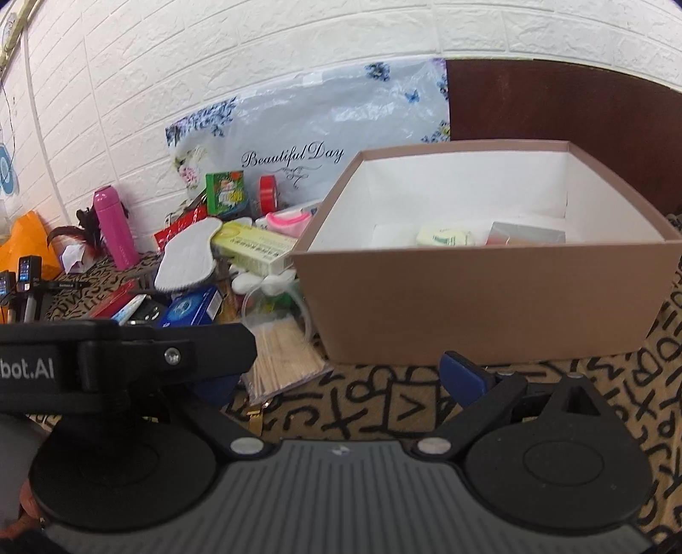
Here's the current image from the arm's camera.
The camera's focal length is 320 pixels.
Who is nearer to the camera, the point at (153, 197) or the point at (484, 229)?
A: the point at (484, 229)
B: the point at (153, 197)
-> A: the point at (484, 229)
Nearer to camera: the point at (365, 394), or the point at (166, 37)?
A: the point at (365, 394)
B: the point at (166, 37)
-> A: the point at (365, 394)
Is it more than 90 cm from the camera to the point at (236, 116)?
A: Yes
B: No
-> B: No
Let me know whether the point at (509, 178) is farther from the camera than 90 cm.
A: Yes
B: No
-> B: No
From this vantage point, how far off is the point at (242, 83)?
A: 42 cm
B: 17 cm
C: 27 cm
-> A: 42 cm
